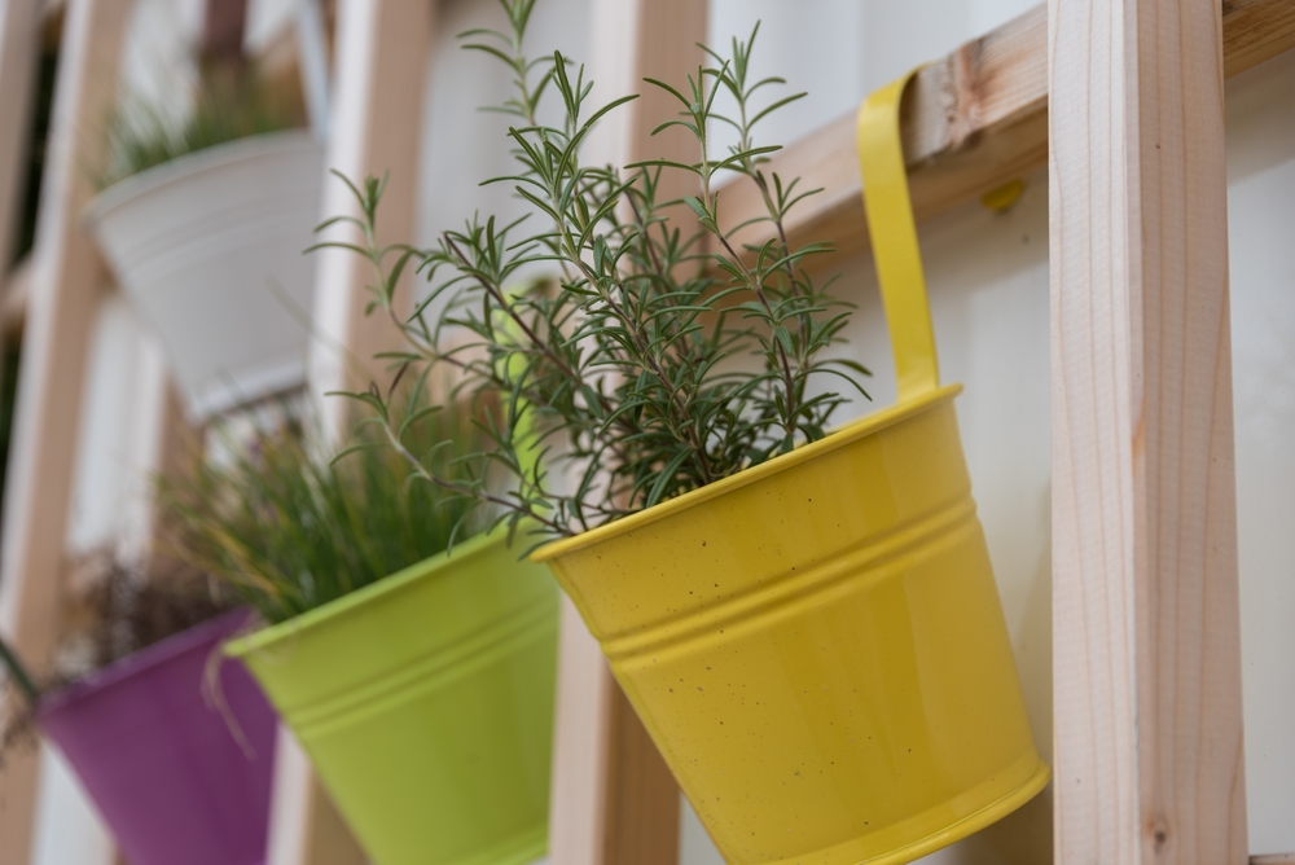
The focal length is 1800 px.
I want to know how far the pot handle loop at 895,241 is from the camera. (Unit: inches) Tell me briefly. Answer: About 22.2 inches.
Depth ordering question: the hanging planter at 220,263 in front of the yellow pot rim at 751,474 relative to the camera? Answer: no
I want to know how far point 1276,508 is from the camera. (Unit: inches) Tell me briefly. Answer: I'd say 21.2 inches.
